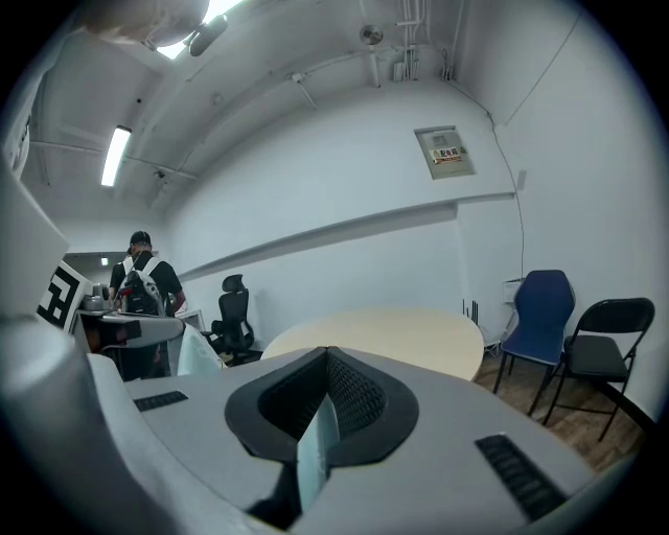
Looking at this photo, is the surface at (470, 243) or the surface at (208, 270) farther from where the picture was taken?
The surface at (208, 270)

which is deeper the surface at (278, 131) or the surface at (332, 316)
The surface at (278, 131)

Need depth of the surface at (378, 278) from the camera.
Around 1.4 m

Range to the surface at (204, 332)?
Around 1.3 m

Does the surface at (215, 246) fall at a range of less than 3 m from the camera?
Yes

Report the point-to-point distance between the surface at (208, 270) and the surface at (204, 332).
Around 1.3 m

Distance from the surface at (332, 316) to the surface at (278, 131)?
Around 2.1 m

